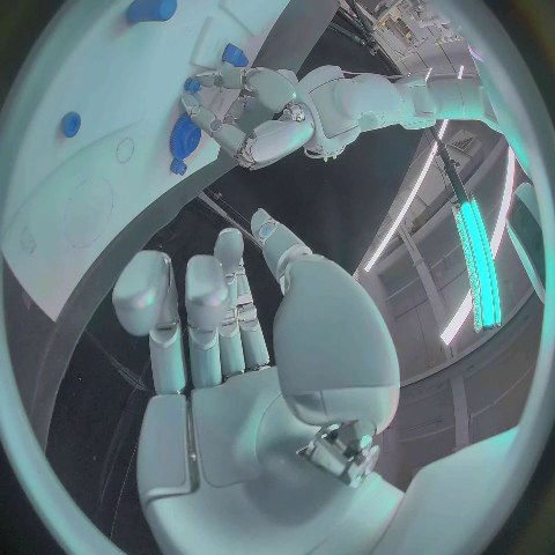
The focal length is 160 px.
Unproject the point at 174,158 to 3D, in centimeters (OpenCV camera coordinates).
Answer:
(-14.7, -14.1, 18.1)

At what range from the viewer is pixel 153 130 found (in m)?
0.122

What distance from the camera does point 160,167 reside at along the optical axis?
0.560 ft

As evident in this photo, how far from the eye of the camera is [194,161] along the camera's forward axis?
0.248 meters

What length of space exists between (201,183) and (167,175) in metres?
0.125

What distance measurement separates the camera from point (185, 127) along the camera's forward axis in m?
0.153

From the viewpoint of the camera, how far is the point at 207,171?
0.315 meters

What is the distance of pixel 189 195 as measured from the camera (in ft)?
0.940

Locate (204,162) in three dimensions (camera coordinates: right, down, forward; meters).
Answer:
(-0.144, -0.194, 0.279)

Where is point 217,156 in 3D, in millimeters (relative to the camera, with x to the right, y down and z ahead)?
(-132, -234, 326)

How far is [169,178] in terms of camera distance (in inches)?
8.02

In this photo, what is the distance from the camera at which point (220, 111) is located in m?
0.225

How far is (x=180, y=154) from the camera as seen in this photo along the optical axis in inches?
6.89
